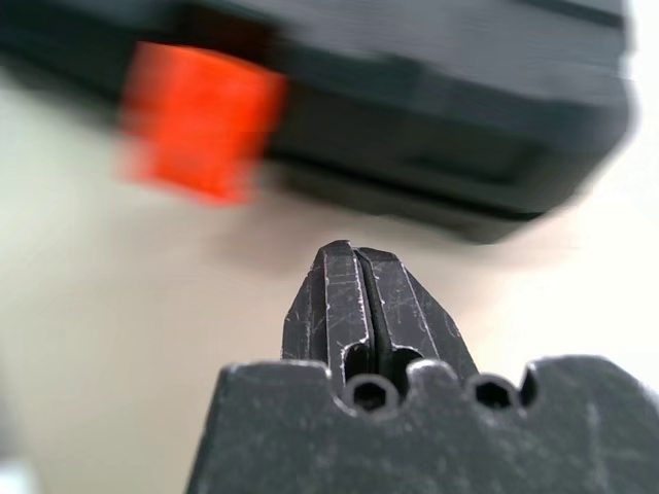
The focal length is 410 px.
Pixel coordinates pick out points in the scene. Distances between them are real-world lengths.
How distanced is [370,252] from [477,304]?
80mm

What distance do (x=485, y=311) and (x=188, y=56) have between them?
0.411 feet

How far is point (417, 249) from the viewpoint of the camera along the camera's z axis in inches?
6.02

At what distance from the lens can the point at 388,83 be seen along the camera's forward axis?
0.107 m

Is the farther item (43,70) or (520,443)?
(43,70)

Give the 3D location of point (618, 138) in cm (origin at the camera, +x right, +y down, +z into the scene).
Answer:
(8.2, -3.0, 11.4)

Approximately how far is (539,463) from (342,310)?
0.114 ft

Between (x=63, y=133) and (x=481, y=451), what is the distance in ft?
0.574

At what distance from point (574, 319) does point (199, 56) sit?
6.05 inches

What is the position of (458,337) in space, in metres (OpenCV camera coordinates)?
(0.022, 0.015, 0.068)

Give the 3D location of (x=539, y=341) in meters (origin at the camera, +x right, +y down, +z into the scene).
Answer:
(0.077, 0.035, 0.147)

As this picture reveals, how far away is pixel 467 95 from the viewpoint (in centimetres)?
10.8

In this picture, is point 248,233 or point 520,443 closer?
point 520,443

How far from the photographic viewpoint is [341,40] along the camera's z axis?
10.5cm

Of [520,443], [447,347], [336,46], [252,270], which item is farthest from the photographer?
[252,270]

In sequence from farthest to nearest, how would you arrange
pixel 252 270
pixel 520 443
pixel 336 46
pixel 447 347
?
pixel 252 270
pixel 336 46
pixel 447 347
pixel 520 443

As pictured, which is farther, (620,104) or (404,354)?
(620,104)

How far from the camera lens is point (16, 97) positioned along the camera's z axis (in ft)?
0.527

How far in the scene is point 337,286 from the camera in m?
0.073

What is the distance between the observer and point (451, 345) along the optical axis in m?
0.065

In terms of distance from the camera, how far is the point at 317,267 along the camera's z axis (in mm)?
80

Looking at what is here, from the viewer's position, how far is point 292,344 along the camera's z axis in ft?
0.218

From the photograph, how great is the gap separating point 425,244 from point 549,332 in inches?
2.17
